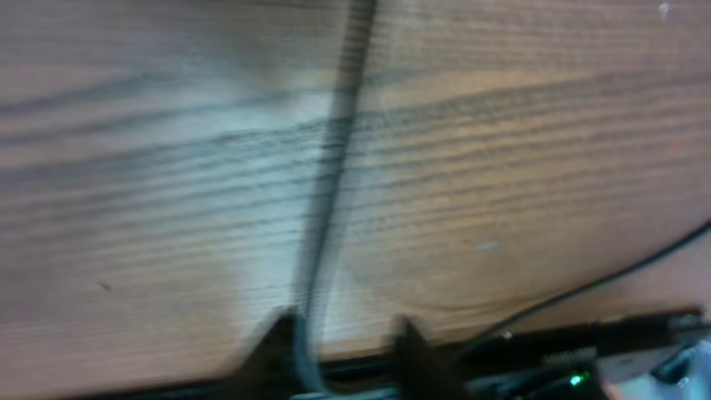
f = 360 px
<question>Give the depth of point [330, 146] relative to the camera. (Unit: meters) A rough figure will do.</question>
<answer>0.13 m</answer>
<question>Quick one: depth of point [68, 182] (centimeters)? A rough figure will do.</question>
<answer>12 cm</answer>
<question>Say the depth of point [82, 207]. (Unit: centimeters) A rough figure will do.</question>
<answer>13 cm</answer>
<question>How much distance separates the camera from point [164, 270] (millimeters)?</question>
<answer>159 mm</answer>
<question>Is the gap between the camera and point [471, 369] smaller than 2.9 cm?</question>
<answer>no</answer>
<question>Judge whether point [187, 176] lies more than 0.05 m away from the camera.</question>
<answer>yes</answer>
